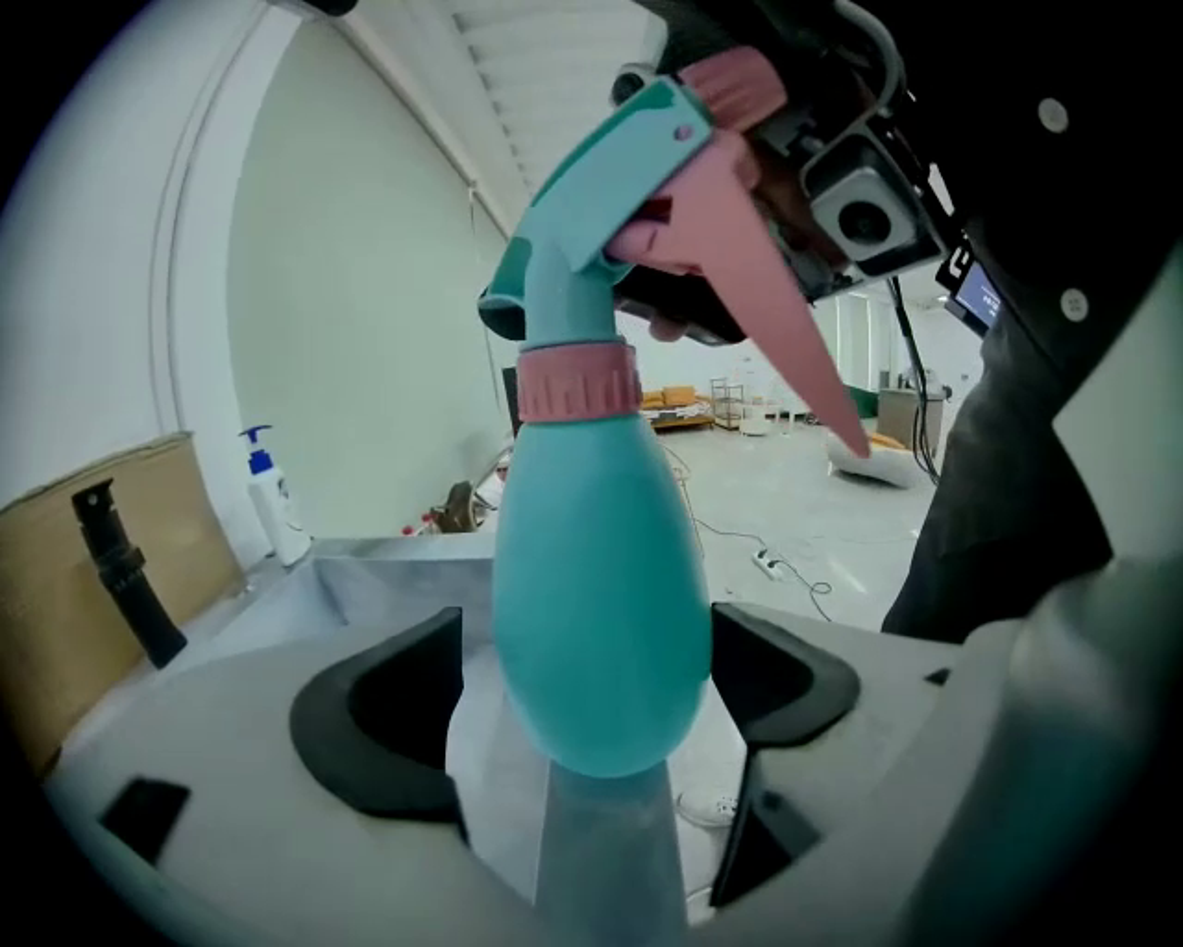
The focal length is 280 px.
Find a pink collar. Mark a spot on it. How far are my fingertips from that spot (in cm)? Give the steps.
Where the fingertips would meet: at (615, 599), depth ≈ 11.0 cm
Pink collar: at (575, 385), depth ≈ 6.8 cm
Ahead = object depth − fingertip depth = 6.8 − 11.0 = -4.2 cm
Right of the fingertips ≈ -1.3 cm
Down from the fingertips ≈ -7.5 cm
Straight-line distance = √(ahead² + right² + down²) = √((-4.2)² + (-1.3)² + (-7.5)²) = 8.7 cm
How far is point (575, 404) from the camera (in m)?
0.069
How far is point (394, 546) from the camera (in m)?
0.277
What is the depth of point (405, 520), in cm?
90.9
